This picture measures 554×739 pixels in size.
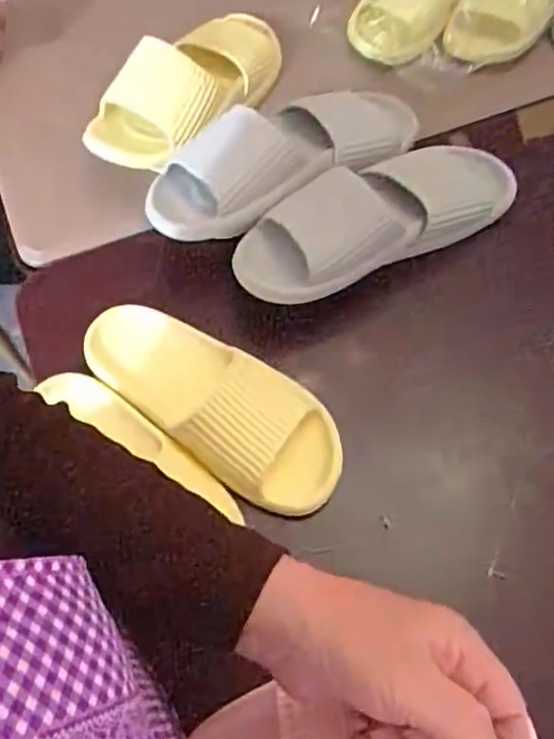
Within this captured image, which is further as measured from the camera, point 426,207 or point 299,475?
point 426,207

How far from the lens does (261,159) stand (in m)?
0.595

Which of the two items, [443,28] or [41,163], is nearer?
[443,28]

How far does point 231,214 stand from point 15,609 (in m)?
0.438

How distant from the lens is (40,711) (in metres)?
0.195

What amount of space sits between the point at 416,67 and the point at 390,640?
658mm

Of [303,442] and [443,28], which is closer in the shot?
[303,442]

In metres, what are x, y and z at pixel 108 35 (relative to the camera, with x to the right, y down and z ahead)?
(-0.267, -0.532, 1.003)

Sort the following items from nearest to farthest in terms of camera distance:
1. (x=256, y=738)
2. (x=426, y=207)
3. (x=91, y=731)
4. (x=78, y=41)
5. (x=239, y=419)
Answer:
(x=91, y=731) < (x=256, y=738) < (x=239, y=419) < (x=426, y=207) < (x=78, y=41)

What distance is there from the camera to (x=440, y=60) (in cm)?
70.7

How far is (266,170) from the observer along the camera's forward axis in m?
0.598

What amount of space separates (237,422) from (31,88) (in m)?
0.761

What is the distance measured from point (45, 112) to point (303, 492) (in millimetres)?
790

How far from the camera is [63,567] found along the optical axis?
23.8 cm

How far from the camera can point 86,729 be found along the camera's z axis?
208 millimetres

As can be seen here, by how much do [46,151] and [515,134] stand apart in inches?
27.00

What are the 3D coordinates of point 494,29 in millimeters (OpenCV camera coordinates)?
(260, -406, 750)

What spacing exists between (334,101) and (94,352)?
0.365 metres

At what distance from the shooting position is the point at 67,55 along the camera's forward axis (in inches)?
39.42

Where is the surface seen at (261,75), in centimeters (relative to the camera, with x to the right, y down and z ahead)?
(-1.8, -34.5, 74.1)

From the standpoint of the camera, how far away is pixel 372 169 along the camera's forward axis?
2.113 feet

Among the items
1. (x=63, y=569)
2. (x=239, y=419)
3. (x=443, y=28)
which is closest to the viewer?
(x=63, y=569)

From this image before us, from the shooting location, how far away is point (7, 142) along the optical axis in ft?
3.194
